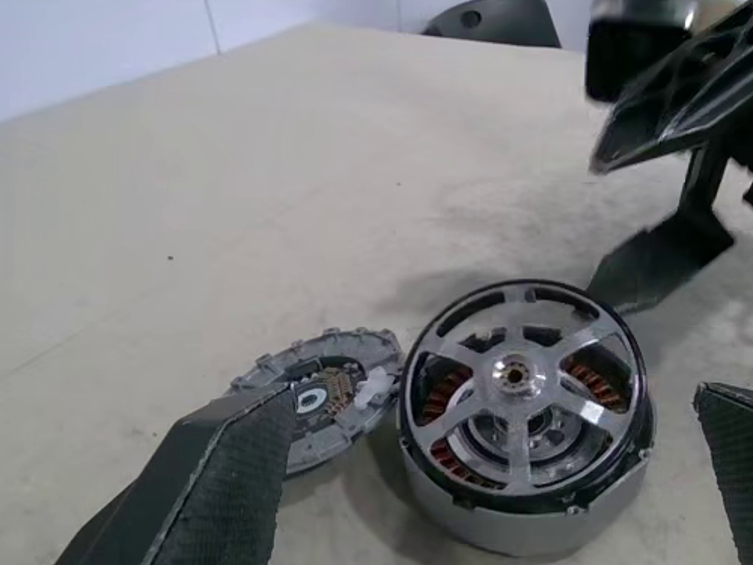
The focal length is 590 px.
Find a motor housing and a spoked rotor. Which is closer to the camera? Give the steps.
Motor housing: pixel (524, 520), depth ≈ 15.6 cm
Spoked rotor: pixel (524, 378), depth ≈ 18.3 cm
Comparison: 15.6 < 18.3
Closer: motor housing
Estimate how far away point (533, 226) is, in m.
0.333
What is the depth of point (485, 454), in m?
0.172
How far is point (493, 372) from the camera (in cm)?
18.6
